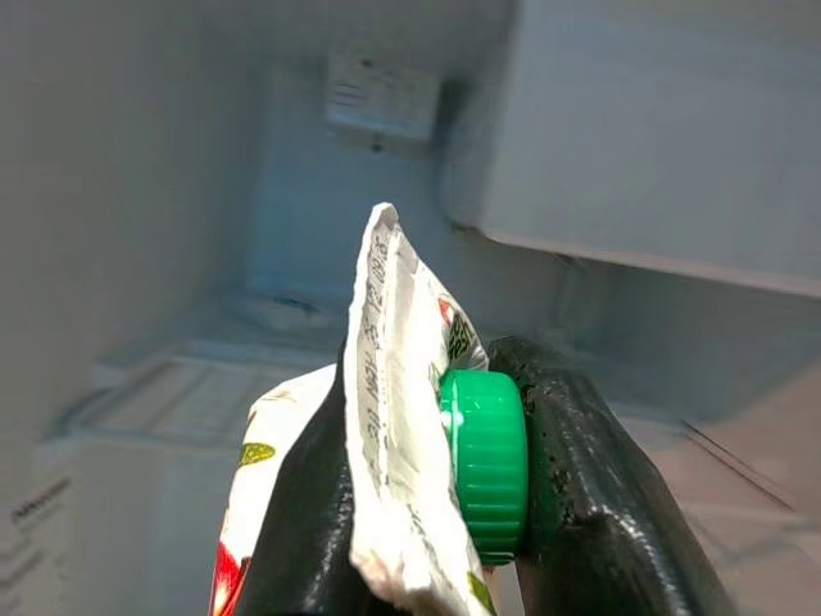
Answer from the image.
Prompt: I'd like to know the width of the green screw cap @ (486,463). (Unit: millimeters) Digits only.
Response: 10

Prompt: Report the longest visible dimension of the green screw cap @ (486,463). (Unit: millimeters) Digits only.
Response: 27

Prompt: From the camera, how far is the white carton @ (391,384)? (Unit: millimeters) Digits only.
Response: 69

